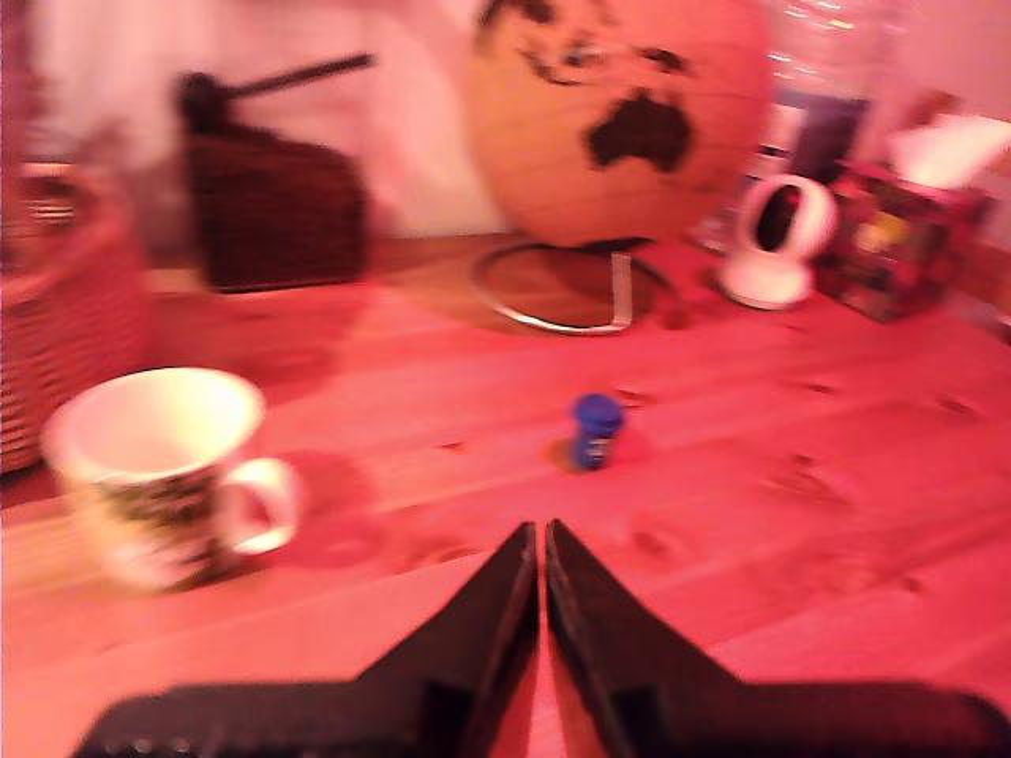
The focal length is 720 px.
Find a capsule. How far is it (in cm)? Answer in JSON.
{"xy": [597, 430], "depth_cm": 42.9}
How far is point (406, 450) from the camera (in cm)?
45.0
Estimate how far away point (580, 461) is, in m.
0.453
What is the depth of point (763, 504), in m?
0.446
